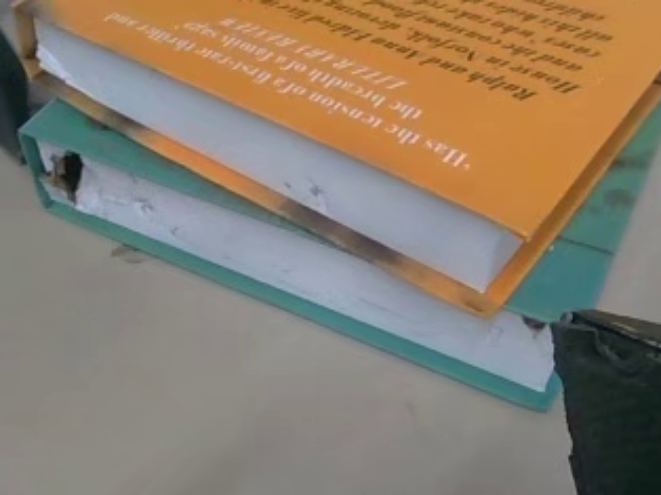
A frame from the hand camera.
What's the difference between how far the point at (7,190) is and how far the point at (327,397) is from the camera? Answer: 5.1 centimeters
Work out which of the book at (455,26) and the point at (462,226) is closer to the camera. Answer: The point at (462,226)
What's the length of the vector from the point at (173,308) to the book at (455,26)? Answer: 10.8 centimeters
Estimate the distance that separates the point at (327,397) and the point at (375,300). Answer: 3.0 centimeters
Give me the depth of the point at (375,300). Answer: 22.6 centimeters
